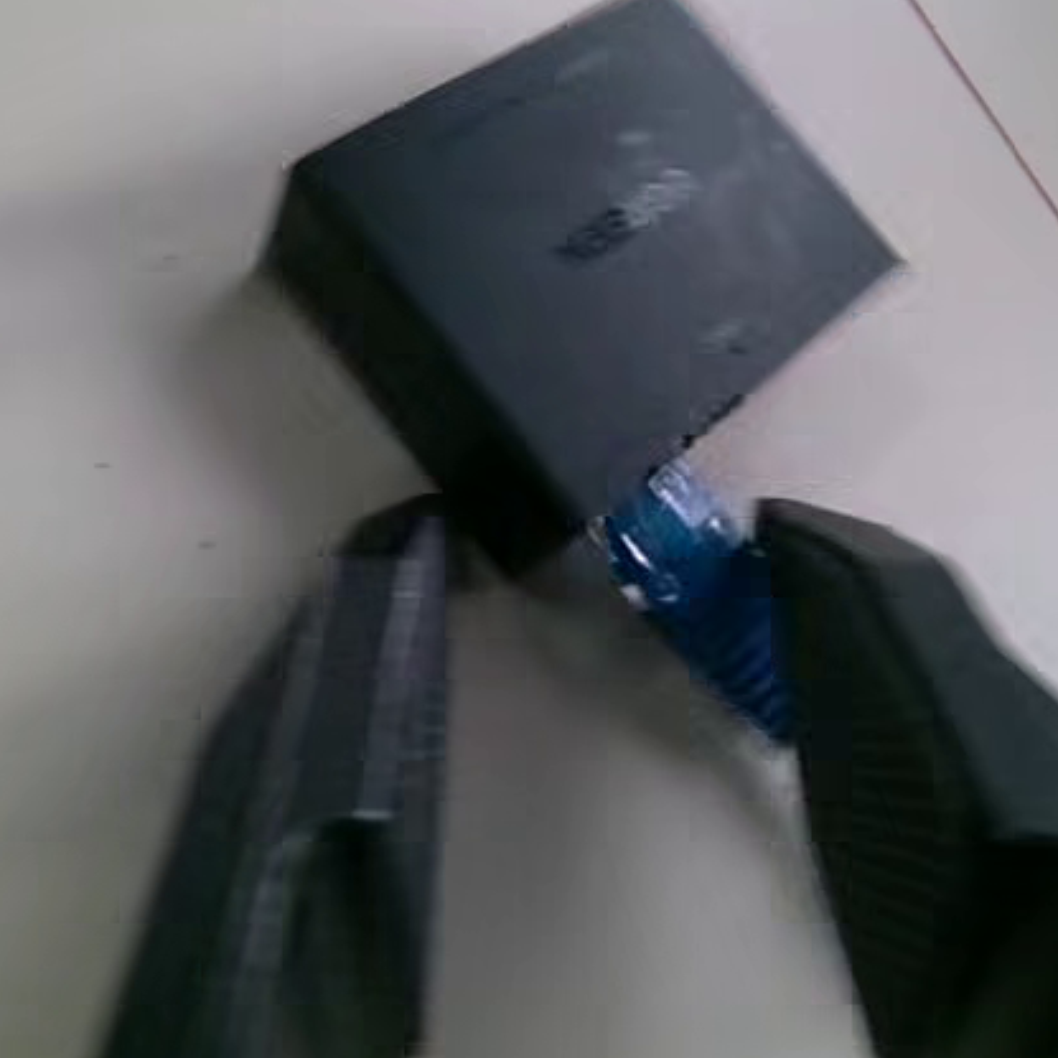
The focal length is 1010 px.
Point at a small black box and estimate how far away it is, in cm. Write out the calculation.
Pixel: (565, 253)
Edges: (429, 95), (708, 422)
Span in the image = √((708 − 429)² + (422 − 95)²) = 430 px
Actual span ≈ 4.2 cm
Distance = focal length × actual span ÷ span in the image = 1010 × 4.2 ÷ 430 = 9.9 cm
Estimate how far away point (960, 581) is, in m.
0.077
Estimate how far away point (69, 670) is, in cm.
8.9
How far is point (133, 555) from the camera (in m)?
0.095
